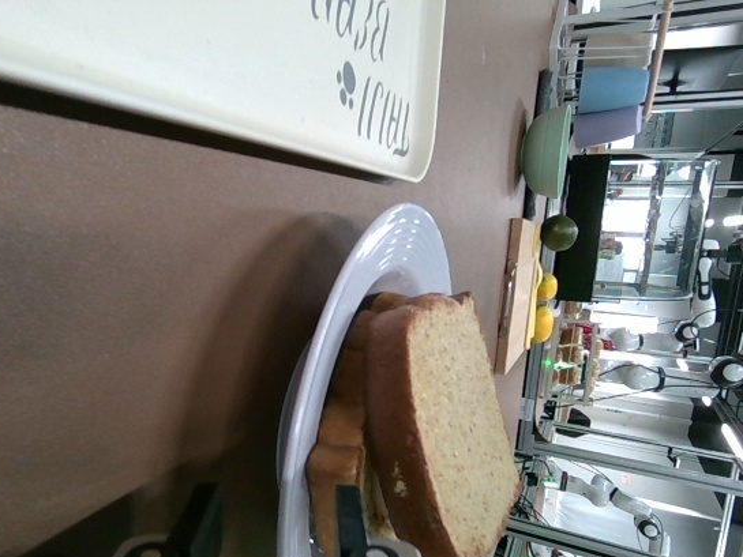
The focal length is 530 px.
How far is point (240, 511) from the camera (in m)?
0.203
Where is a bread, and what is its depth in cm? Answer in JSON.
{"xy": [438, 443], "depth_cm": 19.1}
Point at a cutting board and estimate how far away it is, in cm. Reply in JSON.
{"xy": [522, 251], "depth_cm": 81.7}
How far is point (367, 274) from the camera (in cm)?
21.0
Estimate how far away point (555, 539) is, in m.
1.315
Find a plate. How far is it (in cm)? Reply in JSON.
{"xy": [398, 258], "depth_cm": 24.4}
